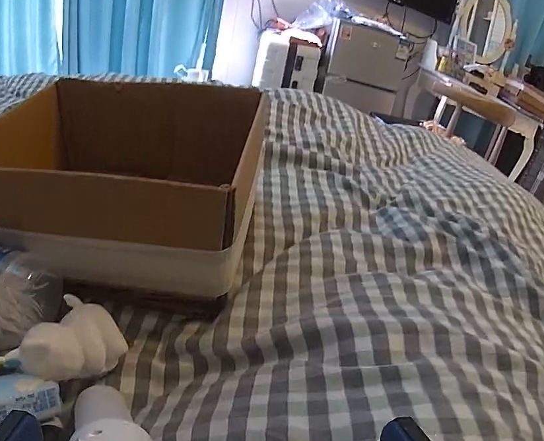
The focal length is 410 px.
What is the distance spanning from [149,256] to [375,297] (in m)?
0.149

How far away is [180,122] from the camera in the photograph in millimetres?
392

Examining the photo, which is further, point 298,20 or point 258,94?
point 298,20

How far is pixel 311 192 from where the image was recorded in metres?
0.443

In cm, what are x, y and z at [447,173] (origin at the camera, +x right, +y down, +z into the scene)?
(26.4, -7.9, 57.5)

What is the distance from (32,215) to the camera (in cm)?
23.4

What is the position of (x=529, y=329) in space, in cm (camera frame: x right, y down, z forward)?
(19.6, 6.9, 25.3)

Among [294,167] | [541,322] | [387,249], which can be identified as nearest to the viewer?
[541,322]

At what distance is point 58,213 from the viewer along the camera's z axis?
233 millimetres

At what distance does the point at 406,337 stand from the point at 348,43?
76.56 inches

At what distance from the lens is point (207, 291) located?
0.883ft

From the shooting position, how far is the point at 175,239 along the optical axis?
0.241m

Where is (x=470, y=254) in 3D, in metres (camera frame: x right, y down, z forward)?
(0.180, 0.023, 0.337)

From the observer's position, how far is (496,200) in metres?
0.463

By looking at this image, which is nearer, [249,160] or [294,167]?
[249,160]

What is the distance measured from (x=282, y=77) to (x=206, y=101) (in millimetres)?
1635

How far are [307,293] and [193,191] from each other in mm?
116

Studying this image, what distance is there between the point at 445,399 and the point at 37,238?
26.2 cm

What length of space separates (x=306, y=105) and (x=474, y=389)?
0.575 m

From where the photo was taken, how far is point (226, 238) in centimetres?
24.3

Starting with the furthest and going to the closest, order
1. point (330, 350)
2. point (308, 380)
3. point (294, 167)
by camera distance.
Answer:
point (294, 167)
point (330, 350)
point (308, 380)

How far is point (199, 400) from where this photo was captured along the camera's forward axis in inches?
7.94

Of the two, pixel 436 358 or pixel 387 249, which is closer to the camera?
pixel 436 358
